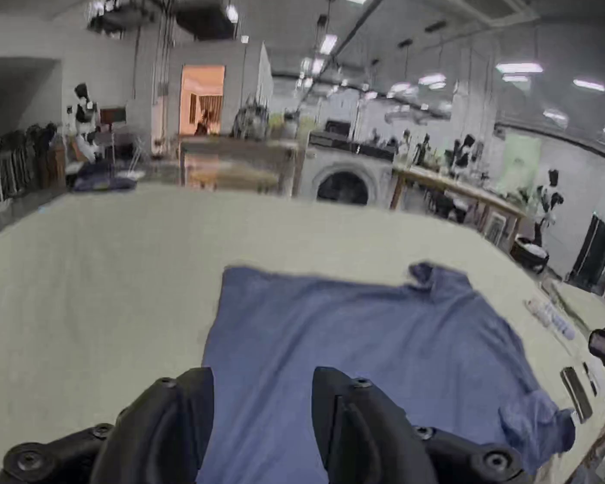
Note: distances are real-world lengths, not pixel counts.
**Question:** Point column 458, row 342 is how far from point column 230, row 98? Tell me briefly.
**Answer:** It comes to 6.458 m.

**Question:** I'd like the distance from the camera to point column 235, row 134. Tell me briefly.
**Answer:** 1.598 m or so.

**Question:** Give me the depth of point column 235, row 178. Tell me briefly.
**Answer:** 1.752 m or so.

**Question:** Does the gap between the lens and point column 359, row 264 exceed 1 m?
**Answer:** No

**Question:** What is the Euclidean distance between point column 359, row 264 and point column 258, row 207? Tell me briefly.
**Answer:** Around 0.422 m, point to point.

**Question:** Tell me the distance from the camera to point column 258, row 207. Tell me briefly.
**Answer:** Roughly 0.846 m from the viewpoint.

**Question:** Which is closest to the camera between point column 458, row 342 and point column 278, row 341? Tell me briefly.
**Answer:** Point column 278, row 341 sits closer.

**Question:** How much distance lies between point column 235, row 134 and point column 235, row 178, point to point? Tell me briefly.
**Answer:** 0.333 m or so.

